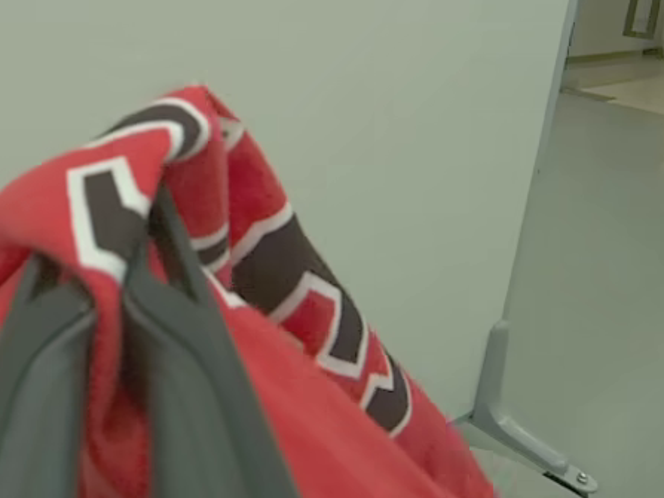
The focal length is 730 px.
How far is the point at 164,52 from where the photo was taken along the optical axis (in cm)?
64.2

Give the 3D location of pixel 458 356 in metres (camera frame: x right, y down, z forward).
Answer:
(0.171, 0.153, 1.202)

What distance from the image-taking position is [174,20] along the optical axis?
637 millimetres

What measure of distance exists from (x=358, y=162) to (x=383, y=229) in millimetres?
115

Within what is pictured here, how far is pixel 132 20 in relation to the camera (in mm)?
606

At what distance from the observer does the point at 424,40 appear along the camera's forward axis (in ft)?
2.94

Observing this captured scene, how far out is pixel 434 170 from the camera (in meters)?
1.00

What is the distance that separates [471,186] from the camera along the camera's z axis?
1069 mm

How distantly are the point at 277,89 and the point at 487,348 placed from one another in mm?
644

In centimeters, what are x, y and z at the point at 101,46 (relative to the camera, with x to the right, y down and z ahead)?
(-19.1, -17.3, 59.3)

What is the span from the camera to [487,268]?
1.17 meters

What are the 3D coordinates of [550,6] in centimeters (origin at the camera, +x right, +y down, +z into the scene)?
(27.1, -31.3, 102.7)

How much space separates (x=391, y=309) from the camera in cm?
104.1

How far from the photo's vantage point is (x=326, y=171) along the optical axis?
2.813ft
